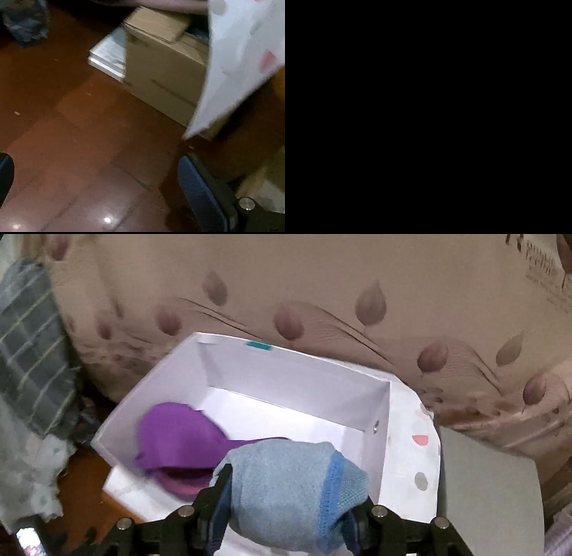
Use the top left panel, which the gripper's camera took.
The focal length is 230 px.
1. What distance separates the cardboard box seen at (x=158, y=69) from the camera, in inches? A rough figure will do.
21
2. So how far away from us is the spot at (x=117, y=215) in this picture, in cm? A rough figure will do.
51
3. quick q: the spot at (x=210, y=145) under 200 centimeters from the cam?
Yes.
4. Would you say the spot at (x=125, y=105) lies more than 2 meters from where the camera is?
No.
